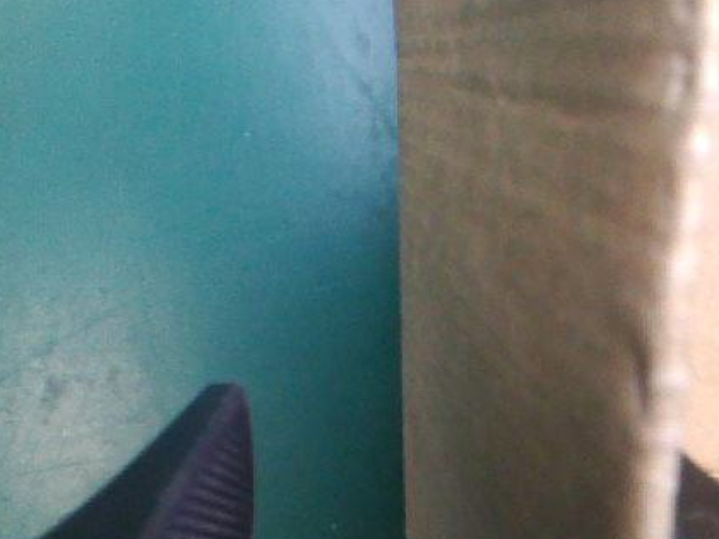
Give me the depth of the spot at pixel (55, 437). (Unit: cm) Return JSON.
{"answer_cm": 25.9}
Give me the depth of the spot at pixel (629, 510). (Unit: cm) Return JSON.
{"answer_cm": 7.1}
Give me the depth of the spot at pixel (129, 452). (Unit: cm) Return JSON.
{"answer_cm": 25.7}
Give me the depth of the spot at pixel (2, 329). (Unit: cm) Return JSON.
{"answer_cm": 25.7}
Give me the depth of the spot at pixel (266, 442). (Unit: cm) Return JSON.
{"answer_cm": 25.4}
Give me the depth of the spot at pixel (194, 319). (Unit: cm) Return JSON.
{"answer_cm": 25.2}
What's the length of the vector from the spot at pixel (194, 319) to the spot at pixel (2, 329)? (Unit: cm) Return JSON.
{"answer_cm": 5.7}
Camera distance of the spot at pixel (146, 372)? (Unit: cm) Return JSON.
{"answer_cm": 25.5}
